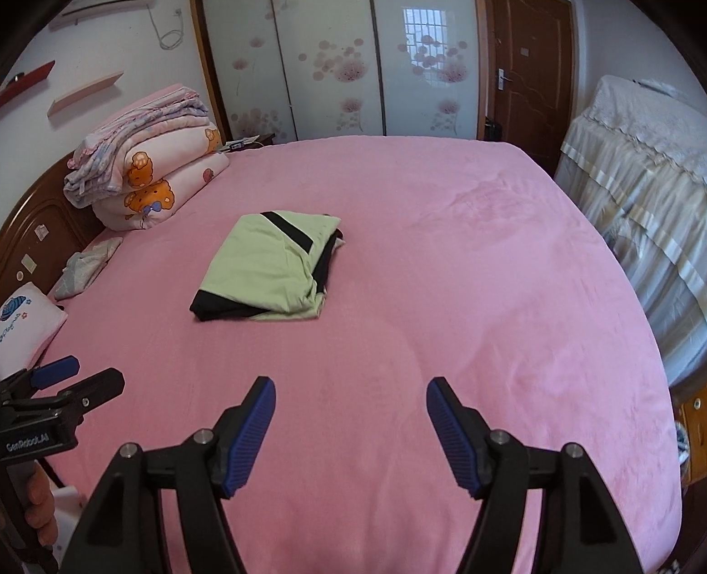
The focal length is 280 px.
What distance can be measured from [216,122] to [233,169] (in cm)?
114.8

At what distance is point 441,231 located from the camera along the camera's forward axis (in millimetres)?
591

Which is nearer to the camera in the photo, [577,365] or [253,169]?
[577,365]

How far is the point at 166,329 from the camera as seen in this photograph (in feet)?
1.533

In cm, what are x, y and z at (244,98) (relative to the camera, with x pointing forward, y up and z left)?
(170.4, 150.7, 84.8)

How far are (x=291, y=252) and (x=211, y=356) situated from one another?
0.246m

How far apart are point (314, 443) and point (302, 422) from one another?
0.110ft

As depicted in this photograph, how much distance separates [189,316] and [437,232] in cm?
55.1

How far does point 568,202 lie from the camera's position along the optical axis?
25.80 inches

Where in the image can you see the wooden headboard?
(32, 222)

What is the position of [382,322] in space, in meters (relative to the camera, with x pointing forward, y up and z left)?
(0.426, -0.055, -0.045)

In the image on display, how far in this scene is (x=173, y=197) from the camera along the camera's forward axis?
35.80 inches

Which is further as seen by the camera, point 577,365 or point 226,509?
point 577,365

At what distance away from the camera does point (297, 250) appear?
525 millimetres

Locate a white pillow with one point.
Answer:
(25,327)

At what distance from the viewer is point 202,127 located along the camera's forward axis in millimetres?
1012

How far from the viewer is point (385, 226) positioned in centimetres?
62.4

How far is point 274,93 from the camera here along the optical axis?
1656mm

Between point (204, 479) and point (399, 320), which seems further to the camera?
point (399, 320)
